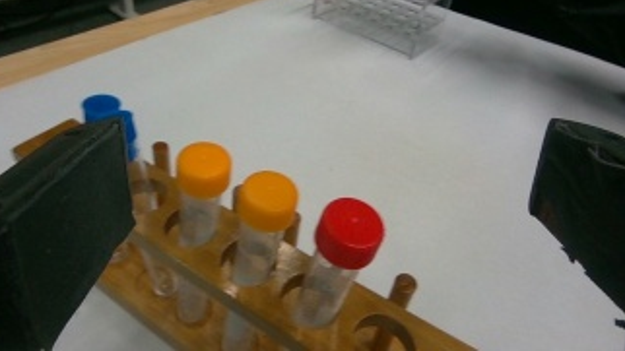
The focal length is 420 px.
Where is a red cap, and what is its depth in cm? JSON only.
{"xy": [350, 233], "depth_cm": 13.0}
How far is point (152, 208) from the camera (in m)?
0.19
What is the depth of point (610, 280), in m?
0.07
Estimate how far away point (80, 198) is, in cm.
7.0
